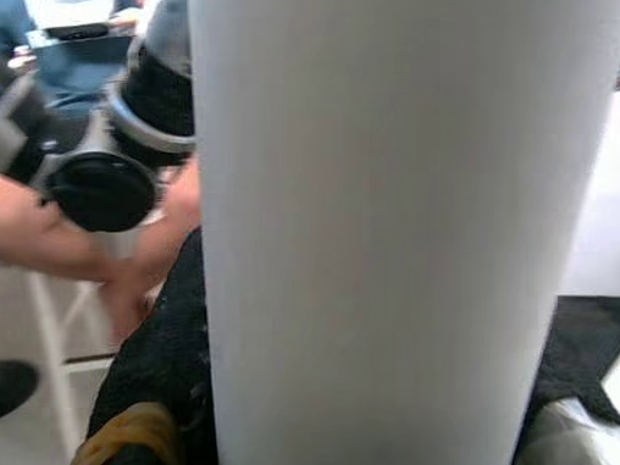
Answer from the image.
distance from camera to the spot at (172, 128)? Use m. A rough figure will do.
Around 0.28 m.

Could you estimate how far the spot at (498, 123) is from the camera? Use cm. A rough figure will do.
Around 4 cm.

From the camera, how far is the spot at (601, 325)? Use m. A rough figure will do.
Around 0.44 m.

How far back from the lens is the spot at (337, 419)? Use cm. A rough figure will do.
Around 6 cm.

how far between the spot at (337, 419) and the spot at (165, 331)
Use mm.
Around 26 mm.

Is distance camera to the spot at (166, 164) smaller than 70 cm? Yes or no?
Yes.

